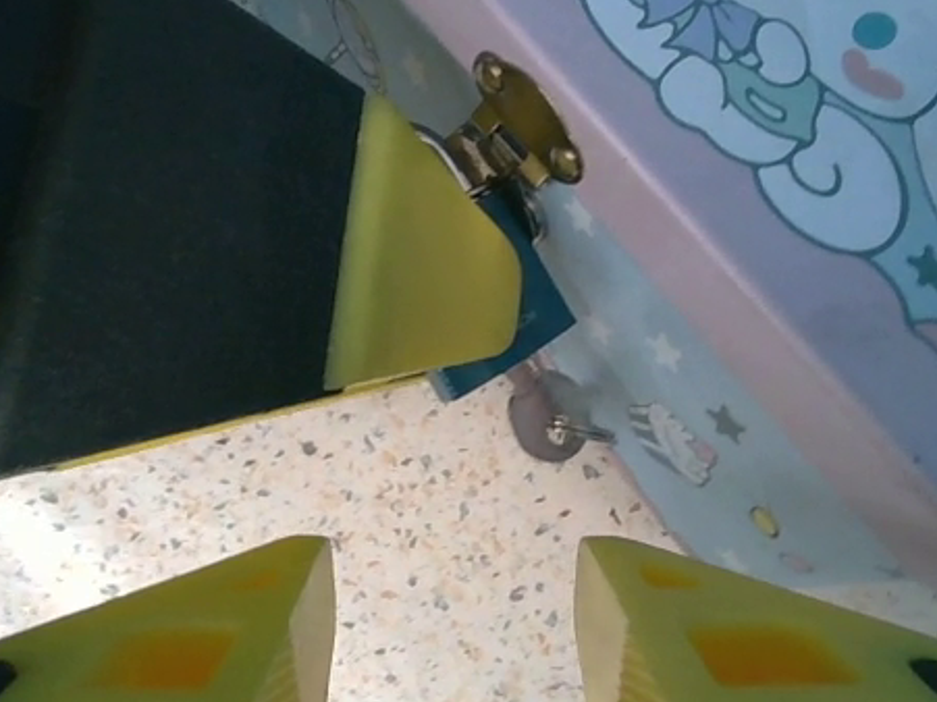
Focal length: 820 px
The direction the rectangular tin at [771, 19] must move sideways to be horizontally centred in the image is left.
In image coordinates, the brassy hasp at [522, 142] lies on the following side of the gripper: right.
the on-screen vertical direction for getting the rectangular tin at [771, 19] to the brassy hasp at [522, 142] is down
